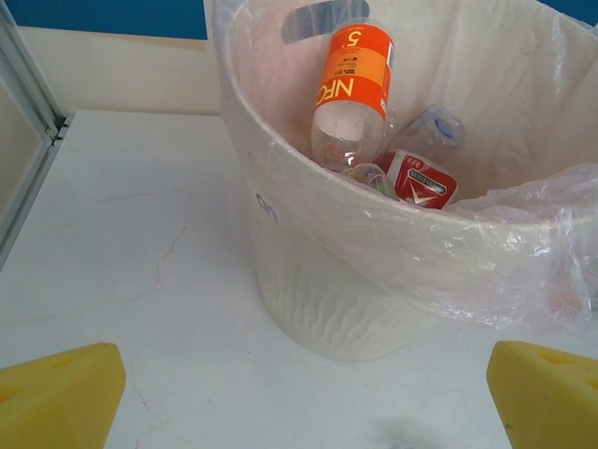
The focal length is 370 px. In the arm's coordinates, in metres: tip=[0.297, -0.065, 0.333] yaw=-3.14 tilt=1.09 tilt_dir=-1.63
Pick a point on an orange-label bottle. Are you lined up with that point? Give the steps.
Orange-label bottle: at (353, 79)
Where the gripper would land if lowered straight down: below the image
Error right in the image ~ 0.046 m
Error up in the image ~ 0.230 m
Image right, in the arm's axes = (cos(yaw), sin(yaw)) = (cos(-3.14), sin(-3.14)) = (-1.000, -0.002)
Image up, in the arm's axes = (-sin(yaw), cos(yaw)) = (0.002, -1.000)
Move = error right * image right + error up * image up = 0.046 * (-1.000, -0.002) + 0.230 * (0.002, -1.000) = (-0.046, -0.230) m
New position = tip + move = (0.297, -0.065) + (-0.046, -0.230) = (0.251, -0.295) m
Length of the move = sqrt((-0.046)**2 + (-0.230)**2) = 0.235 m
Lined up (within 0.02 m)? 0.235 >= 0.02, so no
